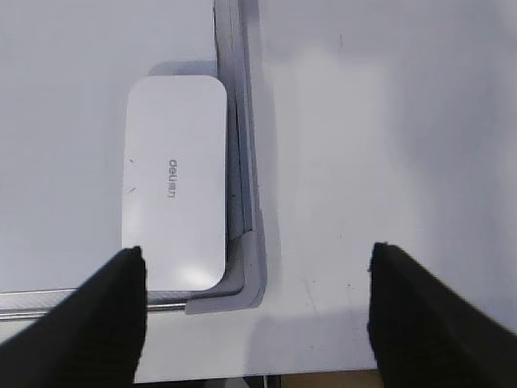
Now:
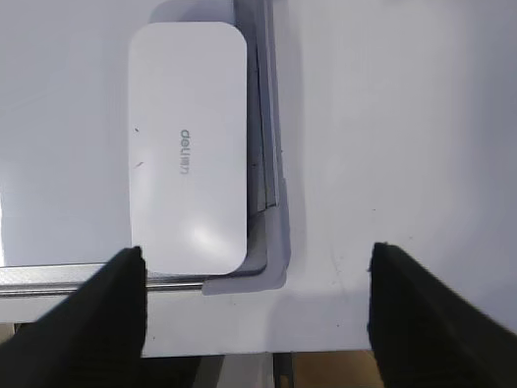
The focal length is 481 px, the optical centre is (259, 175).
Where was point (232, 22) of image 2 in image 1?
[215, 75]
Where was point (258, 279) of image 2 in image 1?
[237, 298]
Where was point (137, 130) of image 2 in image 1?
[131, 160]
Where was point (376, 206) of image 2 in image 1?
[343, 233]
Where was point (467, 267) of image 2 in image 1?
hidden
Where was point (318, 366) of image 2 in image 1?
out of view
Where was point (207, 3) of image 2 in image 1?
[195, 63]
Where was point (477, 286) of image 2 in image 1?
hidden
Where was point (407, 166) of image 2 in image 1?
[367, 197]
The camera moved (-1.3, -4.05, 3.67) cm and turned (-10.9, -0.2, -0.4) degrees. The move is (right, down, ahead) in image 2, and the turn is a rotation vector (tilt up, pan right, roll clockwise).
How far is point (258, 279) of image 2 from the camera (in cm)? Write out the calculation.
Match in image 1: (237, 298)
Lens distortion: small
Without the rotation = (237, 298) rotated by (10.9, 0.2, 0.4) degrees = (239, 204)
Shift in y = 204 - 279 = -75 px
Pixels from centre = 204 - 175 = 29 px
Depth = (focal length * move down - pixels from centre * move ahead) / shift = (481 * (-4.05) - 29 * 3.67) / (-75) = (-1948.05 - 106.43) / (-75) = -2054.48 / (-75) = 27.4 cm
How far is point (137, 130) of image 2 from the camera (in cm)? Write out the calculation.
Match in image 1: (131, 160)
Lens distortion: small
Without the rotation = (131, 160) rotated by (10.9, 0.2, 0.4) degrees = (130, 66)
Shift in y = 66 - 130 = -64 px
Pixels from centre = 66 - 175 = -109 px
Depth = (focal length * move down - pixels from centre * move ahead) / shift = (481 * (-4.05) - (-109) * 3.67) / (-64) = (-1948.05 - (-400.03)) / (-64) = -1548.02 / (-64) = 24.2 cm
